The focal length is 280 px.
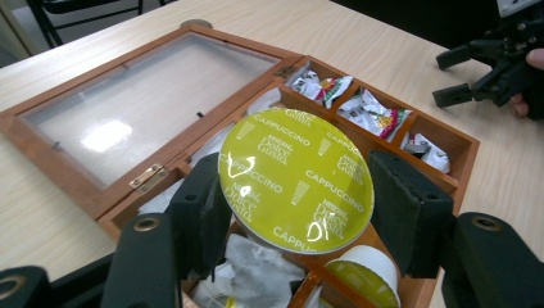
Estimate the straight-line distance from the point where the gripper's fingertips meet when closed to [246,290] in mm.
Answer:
94

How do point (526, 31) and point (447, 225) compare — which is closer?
point (447, 225)

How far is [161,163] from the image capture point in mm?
211

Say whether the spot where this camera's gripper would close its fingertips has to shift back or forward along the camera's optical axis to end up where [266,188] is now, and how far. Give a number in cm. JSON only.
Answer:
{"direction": "back", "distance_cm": 2.7}

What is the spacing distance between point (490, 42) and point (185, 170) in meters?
0.407

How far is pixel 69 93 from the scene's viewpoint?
0.295 meters

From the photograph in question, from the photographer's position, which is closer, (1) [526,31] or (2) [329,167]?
(2) [329,167]

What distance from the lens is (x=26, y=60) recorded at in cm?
33.9

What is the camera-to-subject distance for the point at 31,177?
0.245 m

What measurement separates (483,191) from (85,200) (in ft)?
1.175

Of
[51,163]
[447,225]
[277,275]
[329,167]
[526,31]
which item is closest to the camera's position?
[447,225]

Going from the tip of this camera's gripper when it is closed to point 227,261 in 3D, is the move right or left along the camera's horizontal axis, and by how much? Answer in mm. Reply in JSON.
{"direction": "left", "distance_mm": 38}

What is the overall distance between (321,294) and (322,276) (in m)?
0.018

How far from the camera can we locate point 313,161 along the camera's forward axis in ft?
0.310

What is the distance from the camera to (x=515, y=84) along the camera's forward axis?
0.309 m

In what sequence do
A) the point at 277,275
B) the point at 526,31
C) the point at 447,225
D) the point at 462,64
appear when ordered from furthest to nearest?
the point at 462,64 → the point at 526,31 → the point at 277,275 → the point at 447,225

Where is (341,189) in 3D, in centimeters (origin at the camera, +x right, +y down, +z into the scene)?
(2.3, 1.1, 9.1)

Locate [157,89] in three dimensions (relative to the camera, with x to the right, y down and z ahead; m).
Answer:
(-0.134, -0.076, 0.323)

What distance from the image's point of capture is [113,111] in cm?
29.6

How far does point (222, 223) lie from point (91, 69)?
35.3cm

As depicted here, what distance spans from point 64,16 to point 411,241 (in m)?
1.802

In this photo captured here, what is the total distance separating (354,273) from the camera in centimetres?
17.9

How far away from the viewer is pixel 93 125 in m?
0.282

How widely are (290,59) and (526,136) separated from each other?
30.8 centimetres

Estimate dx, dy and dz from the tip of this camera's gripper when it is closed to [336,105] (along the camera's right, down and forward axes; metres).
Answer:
(0.052, -0.053, 0.151)

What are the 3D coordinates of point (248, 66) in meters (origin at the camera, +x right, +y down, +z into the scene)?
(-0.030, -0.112, 0.353)

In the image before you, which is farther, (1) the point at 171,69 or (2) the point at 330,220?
(1) the point at 171,69
